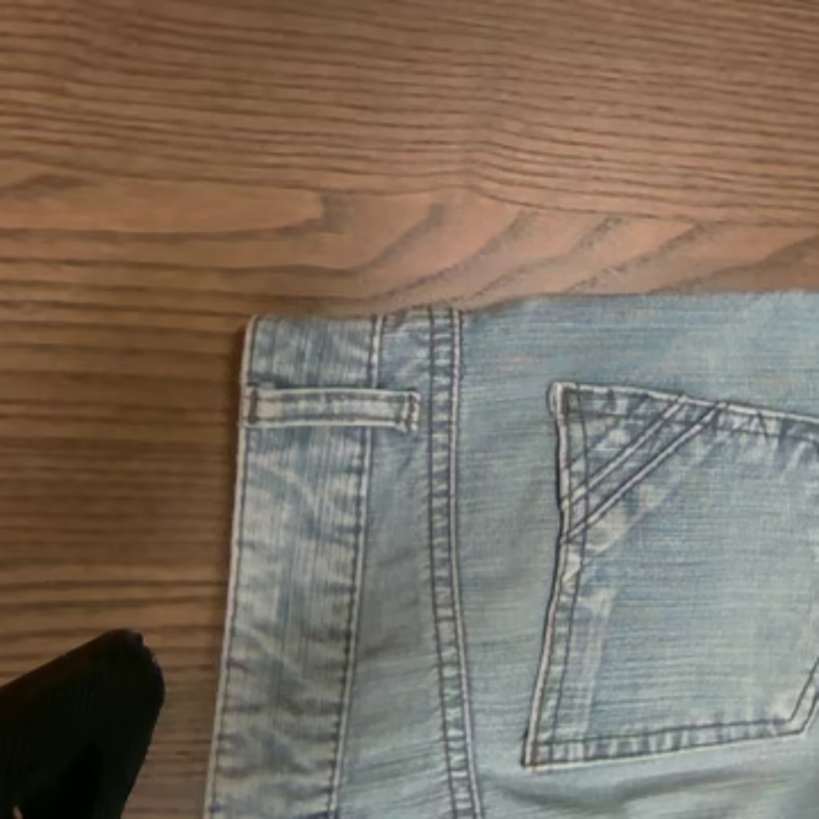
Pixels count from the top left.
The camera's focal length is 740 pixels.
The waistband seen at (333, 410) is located 6 in from the end effector's fingertips.
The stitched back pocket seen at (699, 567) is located 7 in from the end effector's fingertips.
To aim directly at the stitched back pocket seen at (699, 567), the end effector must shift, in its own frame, down.
